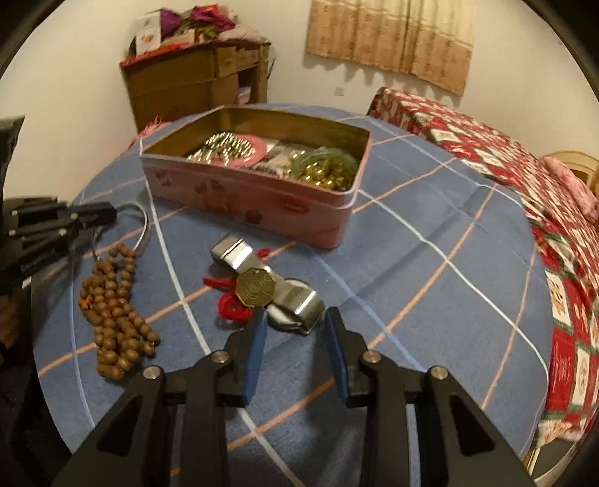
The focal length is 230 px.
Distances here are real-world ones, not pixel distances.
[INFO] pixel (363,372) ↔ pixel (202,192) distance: 166 mm
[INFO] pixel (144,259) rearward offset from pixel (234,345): 66 mm
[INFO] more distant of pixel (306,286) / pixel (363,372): pixel (306,286)
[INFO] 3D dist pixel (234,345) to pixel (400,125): 941 mm
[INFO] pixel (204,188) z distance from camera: 166 mm
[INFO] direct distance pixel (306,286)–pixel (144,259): 125 mm
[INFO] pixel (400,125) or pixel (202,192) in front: pixel (202,192)
